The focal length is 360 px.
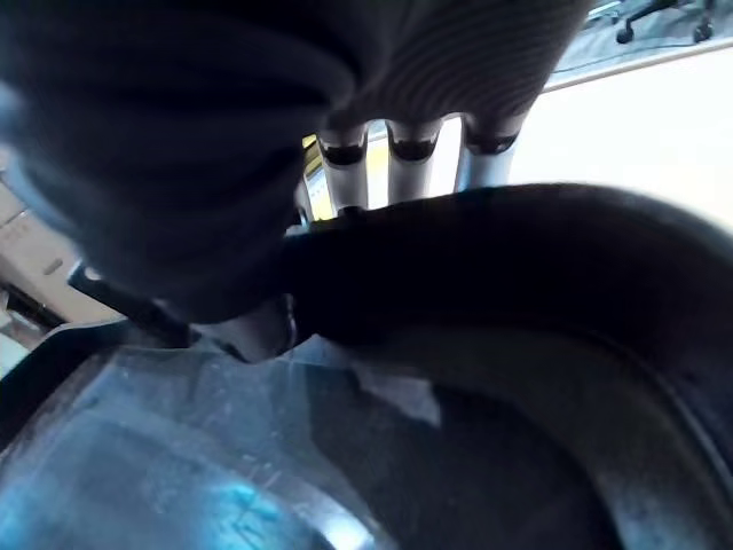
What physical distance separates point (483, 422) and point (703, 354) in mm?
58

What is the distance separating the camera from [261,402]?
146 mm

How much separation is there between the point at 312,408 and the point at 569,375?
0.088 m

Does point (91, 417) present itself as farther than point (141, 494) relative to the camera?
Yes

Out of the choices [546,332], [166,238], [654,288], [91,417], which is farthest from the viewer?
[91,417]

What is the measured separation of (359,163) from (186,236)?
3.55 inches

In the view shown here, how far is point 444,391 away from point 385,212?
6.4 cm

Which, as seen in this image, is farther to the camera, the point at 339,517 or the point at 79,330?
the point at 79,330

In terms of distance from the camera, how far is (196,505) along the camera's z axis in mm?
130

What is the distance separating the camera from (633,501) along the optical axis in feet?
0.294

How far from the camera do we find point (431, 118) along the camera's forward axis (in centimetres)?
8.9

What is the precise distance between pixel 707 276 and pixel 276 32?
0.103 m

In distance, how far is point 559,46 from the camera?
0.072m

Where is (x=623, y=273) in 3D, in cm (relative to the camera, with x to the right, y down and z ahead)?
(7.6, -0.6, 10.1)

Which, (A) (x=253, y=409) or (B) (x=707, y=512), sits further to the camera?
(A) (x=253, y=409)

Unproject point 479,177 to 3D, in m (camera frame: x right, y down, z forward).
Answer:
(0.041, -0.037, 0.114)

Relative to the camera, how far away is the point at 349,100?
0.229 ft

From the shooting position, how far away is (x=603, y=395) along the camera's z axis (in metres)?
0.108

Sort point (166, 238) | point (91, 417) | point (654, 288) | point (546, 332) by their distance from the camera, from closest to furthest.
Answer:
point (166, 238)
point (654, 288)
point (546, 332)
point (91, 417)

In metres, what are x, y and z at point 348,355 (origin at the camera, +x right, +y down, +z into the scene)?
(0.000, 0.025, 0.145)

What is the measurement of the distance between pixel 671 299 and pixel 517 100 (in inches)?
2.57

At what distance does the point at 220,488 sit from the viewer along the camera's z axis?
0.436 feet

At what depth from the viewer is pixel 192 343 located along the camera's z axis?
0.174 m
